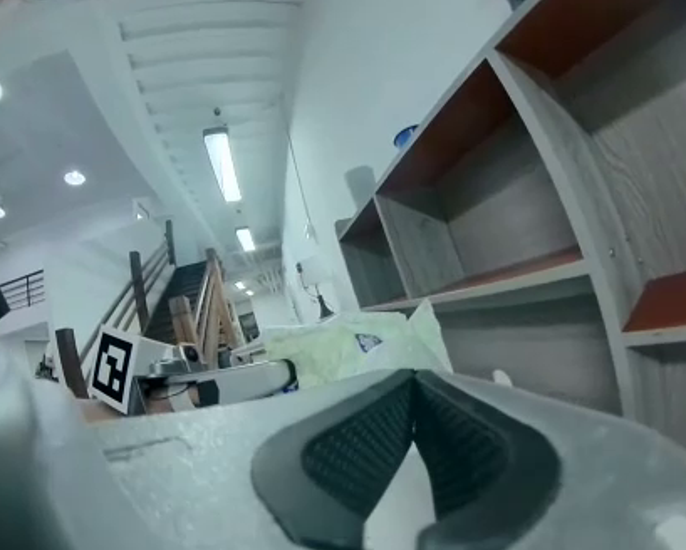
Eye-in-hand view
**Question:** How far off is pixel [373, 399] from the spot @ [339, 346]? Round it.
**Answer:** about 4 in

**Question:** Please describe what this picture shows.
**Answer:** The picture shows a tilted indoor view over a pair of gripper fingers, with a pale green crumpled item and a black-and-white square marker beyond them, wooden shelving on the right, and a staircase in the background beneath ceiling lights.

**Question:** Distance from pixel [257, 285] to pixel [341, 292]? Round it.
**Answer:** about 148 in

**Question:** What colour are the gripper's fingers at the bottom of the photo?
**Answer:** The gripper's fingers are black.

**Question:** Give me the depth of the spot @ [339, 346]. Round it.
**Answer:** about 8 in

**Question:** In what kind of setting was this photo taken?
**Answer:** An indoor room with a staircase

